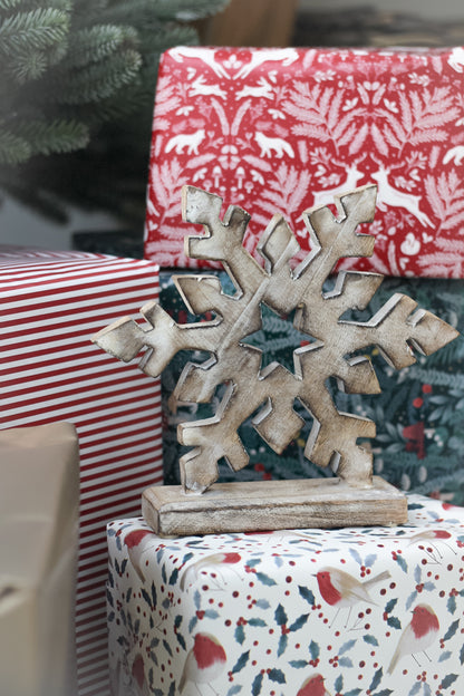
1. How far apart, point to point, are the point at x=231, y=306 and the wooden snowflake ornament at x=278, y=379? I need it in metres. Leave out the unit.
0.055
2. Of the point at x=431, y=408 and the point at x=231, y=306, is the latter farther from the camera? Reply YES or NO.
NO
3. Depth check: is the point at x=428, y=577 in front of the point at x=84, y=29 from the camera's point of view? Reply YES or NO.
YES
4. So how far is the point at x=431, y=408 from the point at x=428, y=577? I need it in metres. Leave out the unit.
0.162
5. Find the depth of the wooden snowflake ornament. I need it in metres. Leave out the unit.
0.749
